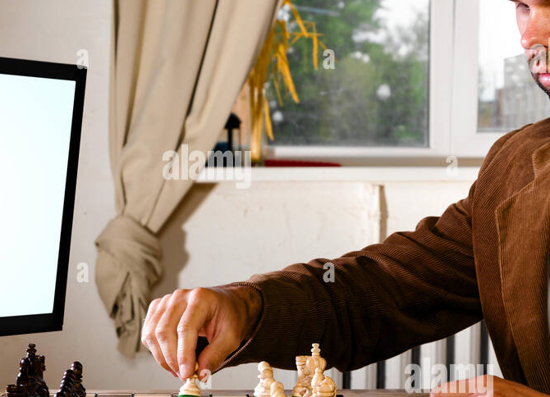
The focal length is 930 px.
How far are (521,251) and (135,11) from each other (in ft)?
4.67

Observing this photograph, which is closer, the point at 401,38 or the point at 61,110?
the point at 61,110

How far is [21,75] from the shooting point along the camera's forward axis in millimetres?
1448

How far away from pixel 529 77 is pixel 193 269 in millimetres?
1189

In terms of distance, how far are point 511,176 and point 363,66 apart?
1.29m

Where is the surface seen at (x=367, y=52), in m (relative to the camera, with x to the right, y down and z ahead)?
(0.28, -0.45, 2.90)

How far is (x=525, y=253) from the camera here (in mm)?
1554

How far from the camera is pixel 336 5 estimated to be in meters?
2.88

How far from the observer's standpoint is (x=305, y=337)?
1.50 meters

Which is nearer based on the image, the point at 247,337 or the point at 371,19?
the point at 247,337

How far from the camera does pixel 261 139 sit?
283 cm

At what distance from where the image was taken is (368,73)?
2.91m

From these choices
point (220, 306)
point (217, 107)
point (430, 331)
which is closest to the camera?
point (220, 306)

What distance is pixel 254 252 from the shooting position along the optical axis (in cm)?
267

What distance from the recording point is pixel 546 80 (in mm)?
1475

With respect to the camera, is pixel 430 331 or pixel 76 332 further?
pixel 76 332

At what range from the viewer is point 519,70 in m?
2.92

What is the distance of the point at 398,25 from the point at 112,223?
108cm

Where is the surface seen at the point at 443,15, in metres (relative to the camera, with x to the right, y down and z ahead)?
(0.51, -0.55, 2.88)

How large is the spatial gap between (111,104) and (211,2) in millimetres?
399

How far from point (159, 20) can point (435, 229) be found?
3.86 ft

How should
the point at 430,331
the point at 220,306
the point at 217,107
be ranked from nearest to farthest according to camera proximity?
the point at 220,306 → the point at 430,331 → the point at 217,107

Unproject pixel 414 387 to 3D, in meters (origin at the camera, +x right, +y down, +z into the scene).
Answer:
(0.39, 0.54, 2.67)
